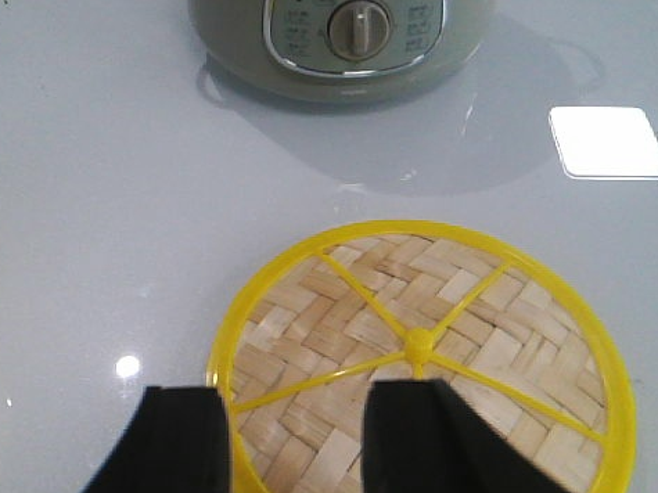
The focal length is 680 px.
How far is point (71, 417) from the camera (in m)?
0.368
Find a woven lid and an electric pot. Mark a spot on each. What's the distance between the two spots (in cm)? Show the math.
Woven lid: at (367, 302), depth ~ 36.9 cm
Electric pot: at (319, 15), depth ~ 44.0 cm
Gap in the image plane ~ 18.0 cm
Depth gap = 44.0 - 36.9 = 7.1 cm
Total distance = sqrt(gap in the image plane**2 + depth gap**2) = sqrt(18.0**2 + 7.1**2) = 19.3 cm
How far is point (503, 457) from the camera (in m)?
0.082
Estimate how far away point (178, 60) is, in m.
0.573
